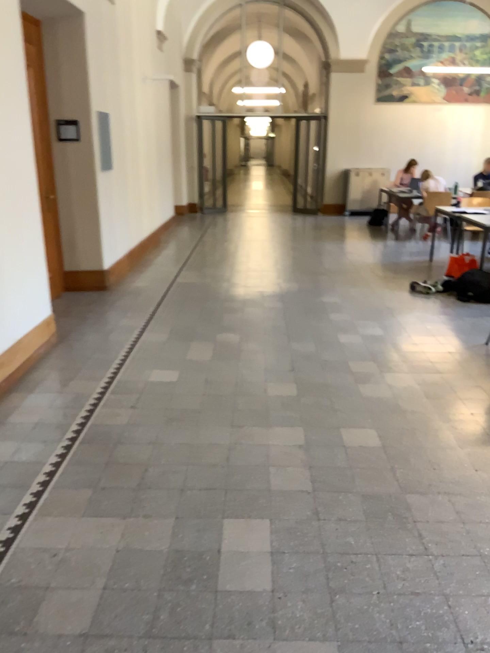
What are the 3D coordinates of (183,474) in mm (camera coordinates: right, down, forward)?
(-288, 743, 2621)

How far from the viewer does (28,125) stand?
3812 mm

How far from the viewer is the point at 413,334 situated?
456 cm

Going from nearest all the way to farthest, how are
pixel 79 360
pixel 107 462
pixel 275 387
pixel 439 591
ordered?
1. pixel 439 591
2. pixel 107 462
3. pixel 275 387
4. pixel 79 360

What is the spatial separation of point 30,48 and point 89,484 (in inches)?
138

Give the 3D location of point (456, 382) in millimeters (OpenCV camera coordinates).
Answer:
(1416, 421, 3646)

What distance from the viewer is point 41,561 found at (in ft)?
6.77

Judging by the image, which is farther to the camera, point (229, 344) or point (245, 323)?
point (245, 323)

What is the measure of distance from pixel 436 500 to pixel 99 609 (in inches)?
58.1

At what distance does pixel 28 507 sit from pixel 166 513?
1.95ft

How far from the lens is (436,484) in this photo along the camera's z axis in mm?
2543

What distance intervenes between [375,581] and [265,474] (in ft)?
2.54

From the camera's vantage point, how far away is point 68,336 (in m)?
4.43

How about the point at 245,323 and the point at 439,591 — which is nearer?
the point at 439,591

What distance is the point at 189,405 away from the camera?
10.9 feet

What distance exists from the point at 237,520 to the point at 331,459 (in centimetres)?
67

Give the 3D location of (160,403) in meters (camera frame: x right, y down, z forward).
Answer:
(-0.51, 0.51, 3.34)

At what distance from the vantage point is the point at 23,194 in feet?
12.4

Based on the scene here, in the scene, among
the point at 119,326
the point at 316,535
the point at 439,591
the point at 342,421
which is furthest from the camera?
the point at 119,326

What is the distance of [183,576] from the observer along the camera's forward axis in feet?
6.56

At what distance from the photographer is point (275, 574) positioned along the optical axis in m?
2.01

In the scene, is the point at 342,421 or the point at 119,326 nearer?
the point at 342,421

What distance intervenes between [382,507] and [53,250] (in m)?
3.55
